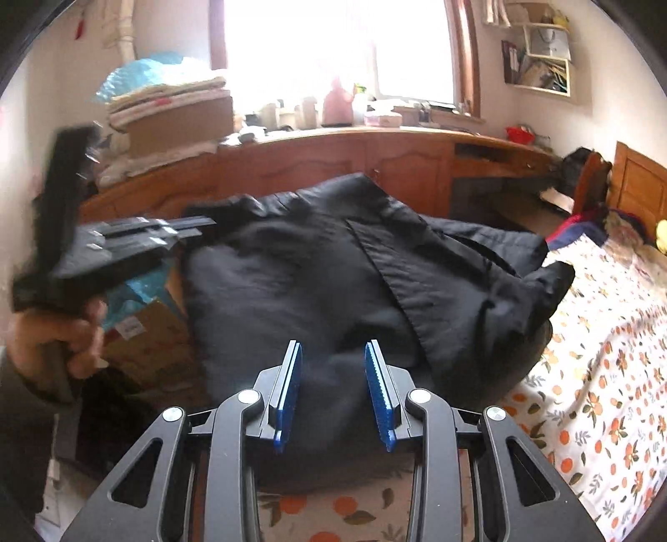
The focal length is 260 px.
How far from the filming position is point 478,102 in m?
1.16

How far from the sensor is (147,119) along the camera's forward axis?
1.395ft

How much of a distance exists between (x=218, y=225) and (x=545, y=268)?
312 millimetres

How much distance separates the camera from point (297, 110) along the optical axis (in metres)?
0.82

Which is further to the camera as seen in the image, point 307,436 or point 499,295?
point 499,295

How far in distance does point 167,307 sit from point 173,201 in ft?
1.07

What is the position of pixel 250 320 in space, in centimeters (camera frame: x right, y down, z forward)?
(-4.8, 2.2, 14.2)

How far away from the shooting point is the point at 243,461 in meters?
0.05

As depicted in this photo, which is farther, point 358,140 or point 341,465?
point 358,140

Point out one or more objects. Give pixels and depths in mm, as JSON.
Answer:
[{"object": "jacket", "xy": [317, 288], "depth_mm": 167}]

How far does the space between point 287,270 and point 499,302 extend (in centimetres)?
17.2

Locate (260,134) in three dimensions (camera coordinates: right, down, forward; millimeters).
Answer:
(-220, -444, 652)

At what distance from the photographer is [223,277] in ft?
0.53

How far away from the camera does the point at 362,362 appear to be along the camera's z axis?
0.457 ft

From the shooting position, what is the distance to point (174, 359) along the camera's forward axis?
54.0 centimetres

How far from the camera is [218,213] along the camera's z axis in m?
0.20

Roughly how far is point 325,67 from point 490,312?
1.19 meters

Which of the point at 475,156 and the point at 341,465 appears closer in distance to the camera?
the point at 341,465
